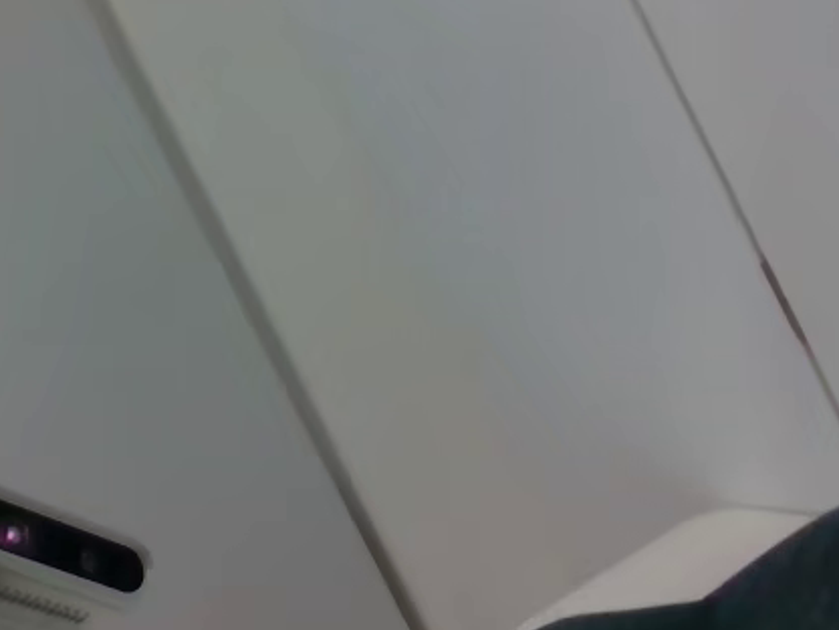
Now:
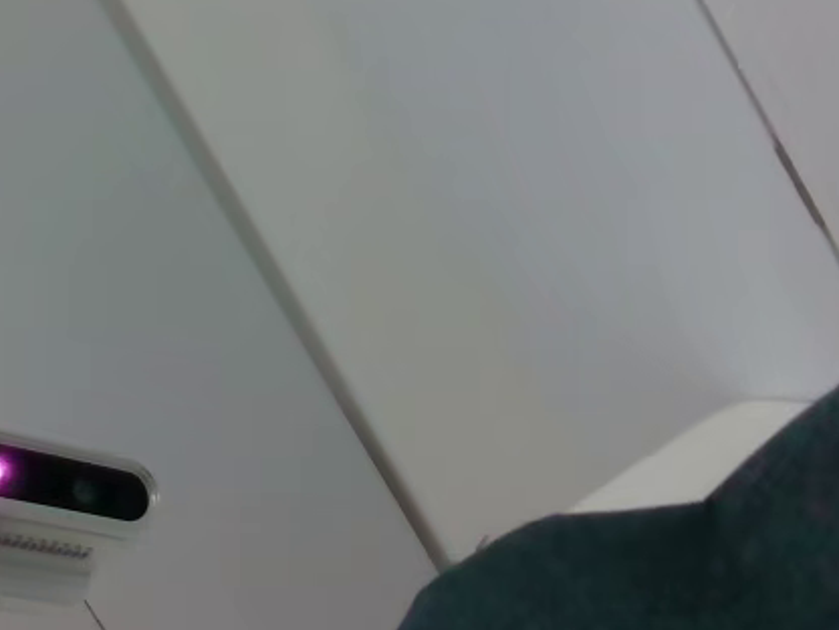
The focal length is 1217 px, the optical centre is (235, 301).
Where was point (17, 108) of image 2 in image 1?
[32, 161]
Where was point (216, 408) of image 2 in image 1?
[206, 471]
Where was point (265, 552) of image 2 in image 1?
[243, 618]
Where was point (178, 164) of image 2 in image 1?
[185, 227]
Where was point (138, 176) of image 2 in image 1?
[145, 236]
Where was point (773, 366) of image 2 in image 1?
[751, 475]
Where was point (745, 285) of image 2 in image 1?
[727, 394]
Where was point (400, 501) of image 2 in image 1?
[382, 577]
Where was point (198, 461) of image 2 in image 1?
[184, 522]
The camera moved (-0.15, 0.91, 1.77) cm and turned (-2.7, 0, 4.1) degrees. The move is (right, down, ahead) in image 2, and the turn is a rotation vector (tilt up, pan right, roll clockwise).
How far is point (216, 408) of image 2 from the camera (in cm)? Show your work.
Same point in image 1: (206, 471)
Lens distortion: small
With the camera's turn undone = (206, 471) rotated by (2.7, 0, -4.1) degrees = (216, 415)
Disparity in y = 415 − 408 = 7 px, too small to triangulate
Depth by eye ≈ 137.1 cm
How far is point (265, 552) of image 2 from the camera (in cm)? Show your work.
Same point in image 1: (243, 618)
Lens distortion: small
With the camera's turn undone = (243, 618) rotated by (2.7, 0, -4.1) degrees = (263, 556)
Disparity in y = 556 − 552 = 4 px, too small to triangulate
Depth by eye ≈ 138.4 cm
